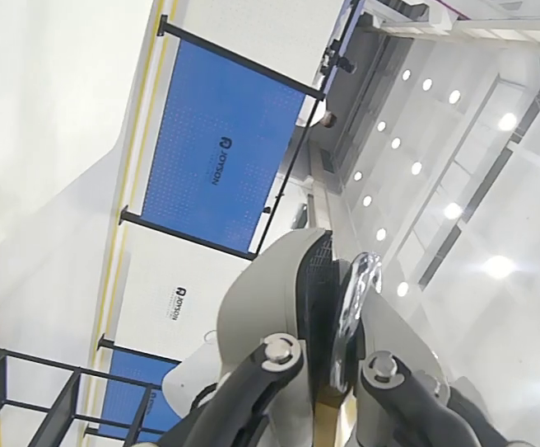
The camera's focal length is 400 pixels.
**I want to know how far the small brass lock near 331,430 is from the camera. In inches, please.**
4.5 in

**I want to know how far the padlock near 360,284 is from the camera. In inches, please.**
4.7 in

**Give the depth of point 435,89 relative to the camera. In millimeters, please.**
6967 mm

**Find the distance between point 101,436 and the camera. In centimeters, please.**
499.5 cm

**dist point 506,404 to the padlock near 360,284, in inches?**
230.6 in

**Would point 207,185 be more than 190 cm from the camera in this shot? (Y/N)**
Y

